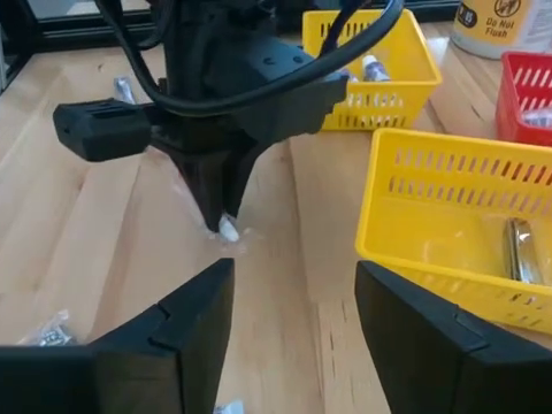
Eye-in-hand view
### From the camera, how far is the yellow bins located at [489, 219]? Report lengths in mm. Digits only.
272

### How far is the spot at pixel [2, 70] from where the picture was taken? Report lengths in mm. Digits only.
442

### What's the distance to the spot at pixel [221, 156] from the camera position? Report lengths in mm. Digits only.
227

### Order the spot at pixel [406, 244] and the spot at pixel [190, 93] by distance to the camera: which is closest?
spot at pixel [190, 93]

### How far is it from the yellow bins located at [489, 219] over to the spot at pixel [334, 174]? Report lengths in mm. Digits only.
120

### If you measured straight from the spot at pixel [406, 244] to the spot at pixel [190, 93] with a ruler, what would you get? Report lengths in mm. Digits only.
173

### In this picture, how far from the camera is the spot at pixel [213, 48]? Report lengths in mm. Digits only.
194

